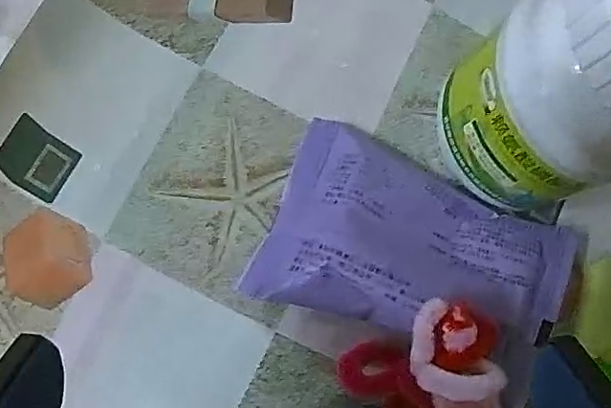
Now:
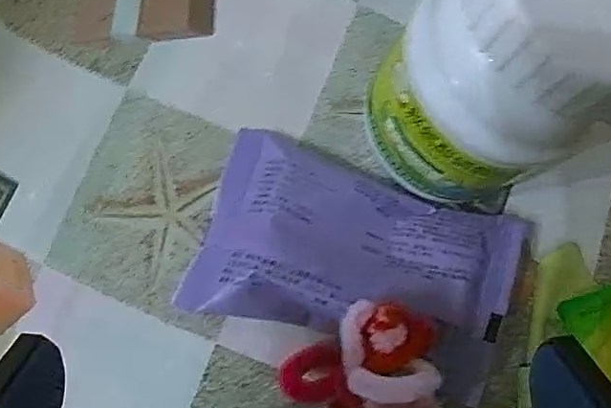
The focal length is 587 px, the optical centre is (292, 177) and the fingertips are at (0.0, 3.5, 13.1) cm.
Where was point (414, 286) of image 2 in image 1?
[477, 288]
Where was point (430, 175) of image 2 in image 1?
[503, 182]
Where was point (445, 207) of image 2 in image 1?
[505, 213]
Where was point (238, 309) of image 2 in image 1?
[303, 299]
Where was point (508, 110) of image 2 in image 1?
[596, 129]
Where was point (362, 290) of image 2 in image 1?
[431, 289]
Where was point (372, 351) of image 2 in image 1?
[442, 349]
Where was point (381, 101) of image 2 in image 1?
[461, 104]
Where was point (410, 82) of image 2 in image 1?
[501, 91]
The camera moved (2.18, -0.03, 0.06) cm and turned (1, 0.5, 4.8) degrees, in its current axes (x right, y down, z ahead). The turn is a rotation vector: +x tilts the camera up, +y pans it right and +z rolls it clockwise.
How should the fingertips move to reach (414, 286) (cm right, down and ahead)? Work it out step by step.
In image 1: (477, 288)
Lens distortion: too large to triangulate
Depth ≈ 17.4 cm
Right of the camera = (x − centre x) × depth / focal length = (414 − 292) × 17.4 / 587 = 3.6 cm
Down from the camera = (y − centre y) × depth / focal length = (286 − 177) × 17.4 / 587 = 3.2 cm
From the fingertips = (right, down, depth) − fingertips = (3.6, 3.2, 17.4) − (0.0, 3.5, 13.1) = (3.6, -0.3, 4.3) cm
Would the fingertips close on that exact spot? no
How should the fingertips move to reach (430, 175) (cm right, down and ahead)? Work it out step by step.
In image 1: (503, 182)
Lens distortion: too large to triangulate
Depth ≈ 17.3 cm
Right of the camera = (x − centre x) × depth / focal length = (430 − 292) × 17.3 / 587 = 4.1 cm
Down from the camera = (y − centre y) × depth / focal length = (175 − 177) × 17.3 / 587 = -0.1 cm
From the fingertips = (right, down, depth) − fingertips = (4.1, -0.1, 17.3) − (0.0, 3.5, 13.1) = (4.1, -3.6, 4.2) cm
Would the fingertips close on that exact spot? no
